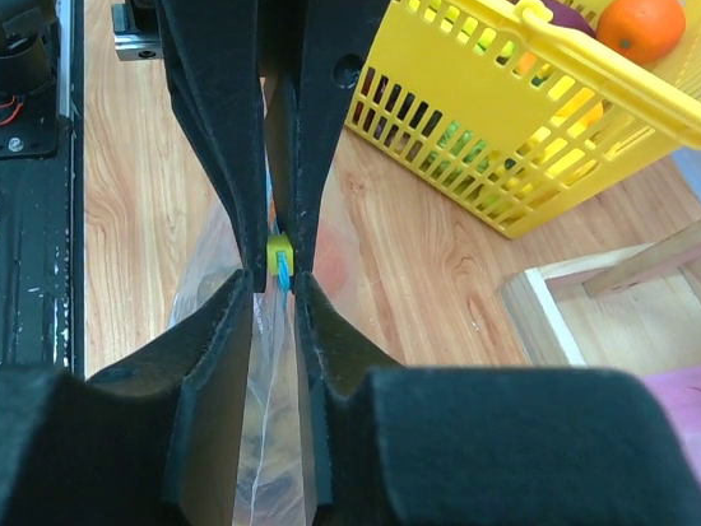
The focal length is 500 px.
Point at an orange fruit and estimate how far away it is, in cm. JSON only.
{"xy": [643, 24], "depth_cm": 49.1}
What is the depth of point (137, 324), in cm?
42.4
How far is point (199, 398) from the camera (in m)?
0.063
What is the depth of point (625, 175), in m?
0.377
